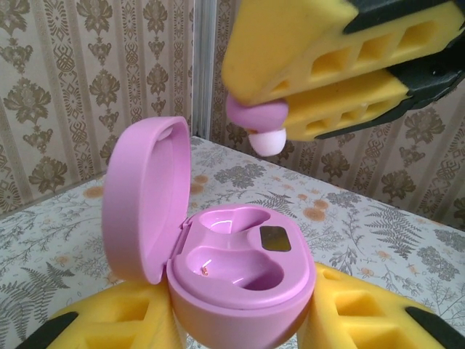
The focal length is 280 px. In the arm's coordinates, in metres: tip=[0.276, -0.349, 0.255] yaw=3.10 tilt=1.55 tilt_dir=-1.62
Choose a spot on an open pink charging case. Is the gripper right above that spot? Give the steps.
Open pink charging case: pixel (240, 269)
Spot straight below the gripper: (240, 278)
Error right in the image ≈ -0.002 m
Error up in the image ≈ -0.010 m (measured in the arm's xy plane; from this camera angle, the point appears above the landing spot)
Image right, in the arm's axes = (cos(yaw), sin(yaw)) = (cos(3.10), sin(3.10)) = (-0.999, 0.042)
Image up, in the arm's axes = (-sin(yaw), cos(yaw)) = (-0.042, -0.999)
Move = error right * image right + error up * image up = -0.002 * (-0.999, 0.042) + (-0.010) * (-0.042, -0.999) = (0.002, 0.010) m
New position = tip + move = (0.276, -0.349) + (0.002, 0.010) = (0.278, -0.339) m
Distance to move = sqrt(0.002^2 + 0.010^2) = 0.010 m
Lined up (within 0.02 m)? 0.010 < 0.02, so yes
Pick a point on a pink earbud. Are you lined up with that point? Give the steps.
Pink earbud: pixel (258, 125)
Spot straight below the gripper: (240, 278)
Error right in the image ≈ 0.002 m
Error up in the image ≈ 0.021 m
Image right, in the arm's axes = (cos(yaw), sin(yaw)) = (cos(3.10), sin(3.10)) = (-0.999, 0.042)
Image up, in the arm's axes = (-sin(yaw), cos(yaw)) = (-0.042, -0.999)
Move = error right * image right + error up * image up = 0.002 * (-0.999, 0.042) + 0.021 * (-0.042, -0.999) = (-0.003, -0.021) m
New position = tip + move = (0.276, -0.349) + (-0.003, -0.021) = (0.273, -0.370) m
Distance to move = sqrt((-0.003)^2 + (-0.021)^2) = 0.021 m
Lined up (within 0.02 m)? 0.021 >= 0.02, so no
